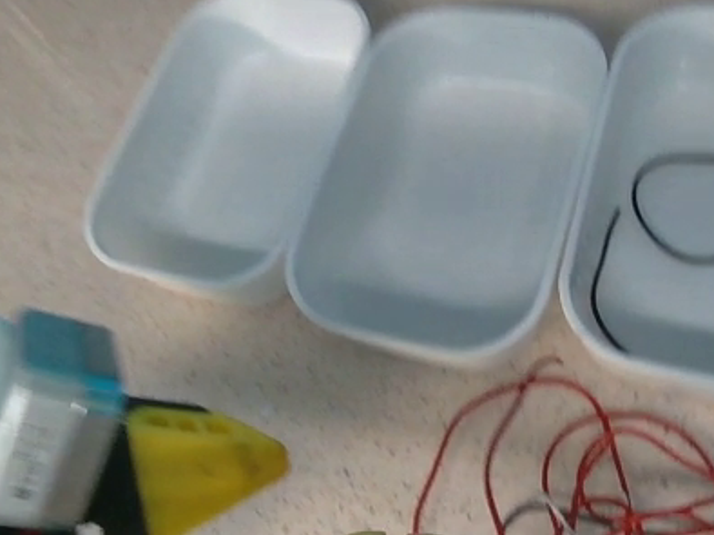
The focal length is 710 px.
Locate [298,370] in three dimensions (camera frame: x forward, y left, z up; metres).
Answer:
(0.483, 0.040, -0.071)

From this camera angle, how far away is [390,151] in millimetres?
531

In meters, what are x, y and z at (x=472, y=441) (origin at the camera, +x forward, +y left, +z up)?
(0.429, -0.071, -0.107)

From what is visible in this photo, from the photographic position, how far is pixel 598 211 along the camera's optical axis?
44.3 centimetres

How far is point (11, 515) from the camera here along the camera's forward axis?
0.173m

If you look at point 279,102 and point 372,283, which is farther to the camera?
point 279,102

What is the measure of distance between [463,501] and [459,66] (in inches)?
12.26

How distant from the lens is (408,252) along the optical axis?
0.496 metres

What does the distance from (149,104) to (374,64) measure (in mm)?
174

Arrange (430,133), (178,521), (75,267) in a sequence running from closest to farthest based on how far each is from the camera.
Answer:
(178,521) → (430,133) → (75,267)

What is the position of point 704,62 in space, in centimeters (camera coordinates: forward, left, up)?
(46.8, -23.2, 13.7)

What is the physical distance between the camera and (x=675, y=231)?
447mm

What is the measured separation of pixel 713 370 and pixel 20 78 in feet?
2.134

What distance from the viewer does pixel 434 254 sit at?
1.607ft

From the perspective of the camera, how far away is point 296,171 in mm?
553

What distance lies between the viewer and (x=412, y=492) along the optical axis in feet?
1.397

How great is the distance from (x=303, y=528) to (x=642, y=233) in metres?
0.286

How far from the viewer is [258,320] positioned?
50.9cm

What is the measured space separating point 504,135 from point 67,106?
1.312ft

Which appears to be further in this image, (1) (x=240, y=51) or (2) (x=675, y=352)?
(1) (x=240, y=51)

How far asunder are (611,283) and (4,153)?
21.16 inches

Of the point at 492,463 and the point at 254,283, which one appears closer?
the point at 492,463

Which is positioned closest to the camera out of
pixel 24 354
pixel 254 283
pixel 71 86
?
pixel 24 354
